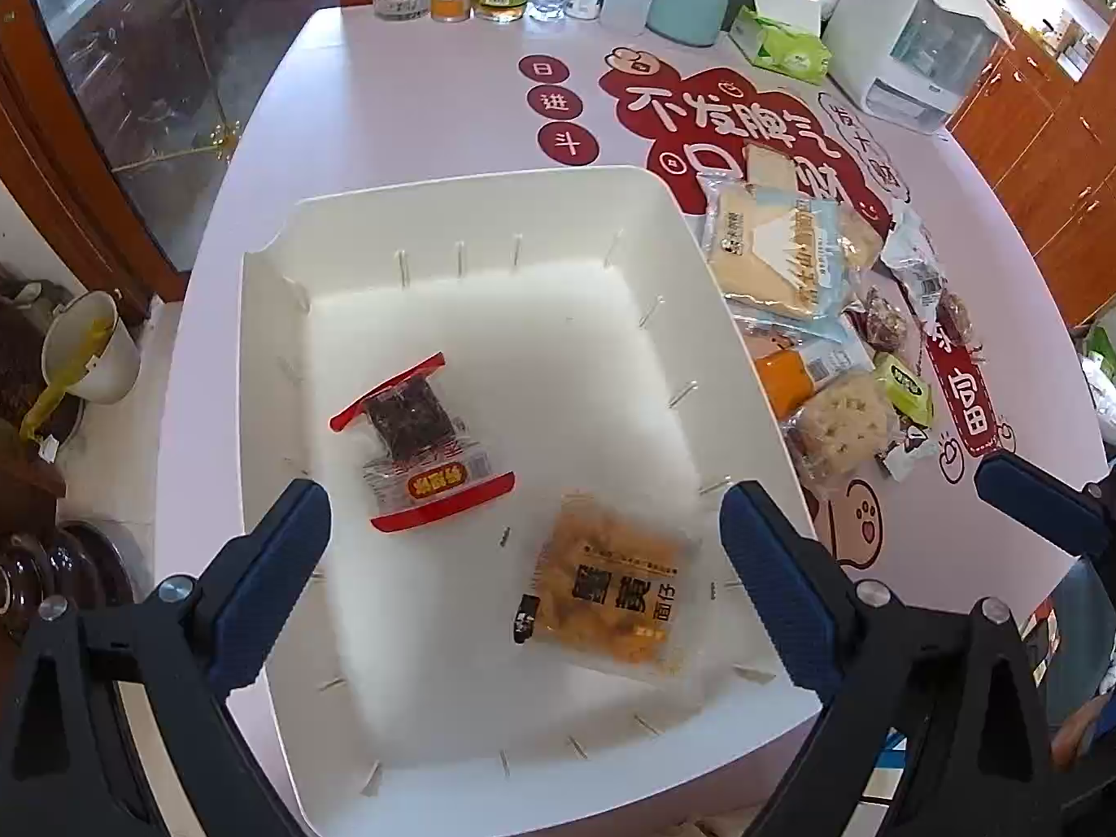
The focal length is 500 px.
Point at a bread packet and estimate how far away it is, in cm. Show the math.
Pixel: (429, 473)
Endpoints: (381, 384), (451, 515)
Apparent size = sqrt((451 - 381)**2 + (515 - 384)**2) = 149 px
Actual size ~ 8.2 cm
Depth = focal length * actual size / apparent size = 500 * 8.2 / 149 = 27.5 cm
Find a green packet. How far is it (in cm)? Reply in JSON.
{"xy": [777, 48], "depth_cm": 52.9}
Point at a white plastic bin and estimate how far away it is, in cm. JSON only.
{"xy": [569, 301], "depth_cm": 33.4}
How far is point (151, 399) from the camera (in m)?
0.973
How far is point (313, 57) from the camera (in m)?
0.466
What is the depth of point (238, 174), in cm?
37.0
